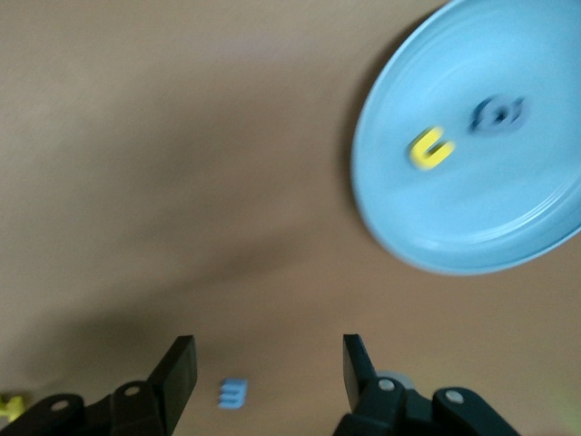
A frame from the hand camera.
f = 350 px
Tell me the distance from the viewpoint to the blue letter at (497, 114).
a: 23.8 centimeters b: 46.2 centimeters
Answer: a
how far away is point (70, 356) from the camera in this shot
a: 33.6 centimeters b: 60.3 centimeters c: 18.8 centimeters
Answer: a
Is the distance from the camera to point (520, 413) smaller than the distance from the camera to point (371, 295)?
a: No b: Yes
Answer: a
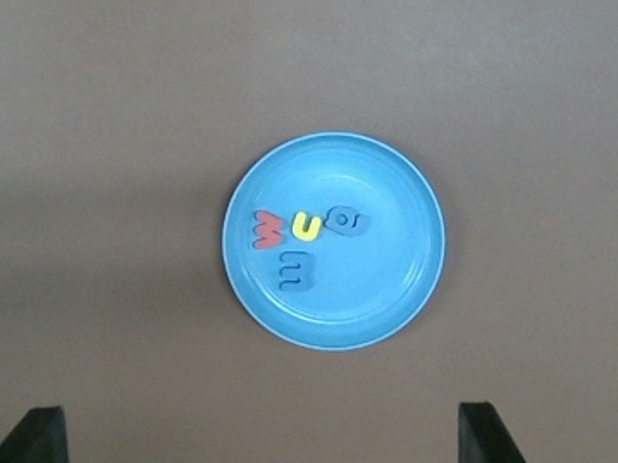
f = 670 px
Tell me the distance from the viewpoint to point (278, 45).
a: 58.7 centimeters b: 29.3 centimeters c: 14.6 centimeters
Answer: a
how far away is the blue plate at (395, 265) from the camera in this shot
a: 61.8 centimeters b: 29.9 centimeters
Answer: a
